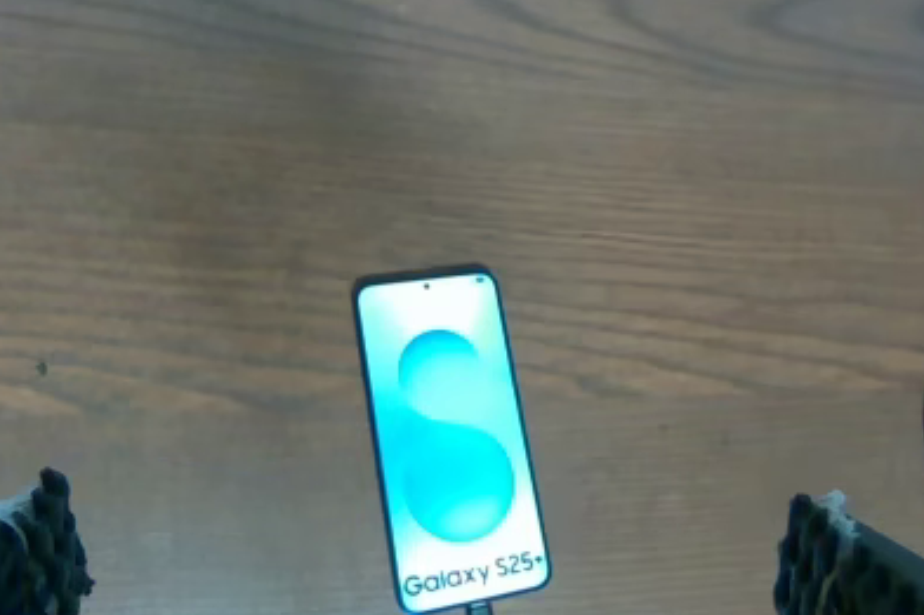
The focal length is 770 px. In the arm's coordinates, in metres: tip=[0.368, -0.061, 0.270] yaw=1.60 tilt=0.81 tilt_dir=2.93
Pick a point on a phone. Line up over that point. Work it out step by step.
Phone: at (460, 500)
Where the gripper would land: (289, 538)
Gap right in the picture ≈ 0.079 m
Gap up in the picture ≈ 0.018 m
Picture right, in the arm's axes = (cos(yaw), sin(yaw)) = (cos(1.60), sin(1.60)) = (-0.029, 1.000)
Picture up, in the arm's axes = (-sin(yaw), cos(yaw)) = (-1.000, -0.029)
Move = gap right * picture right + gap up * picture up = 0.079 * (-0.029, 1.000) + 0.018 * (-1.000, -0.029) = (-0.020, 0.078) m
New position = tip + move = (0.368, -0.061) + (-0.020, 0.078) = (0.348, 0.017) m
Length of the move = sqrt((-0.020)^2 + 0.078^2) = 0.081 m
Lined up before the move (within 0.02 m)? 0.081 >= 0.02, so no
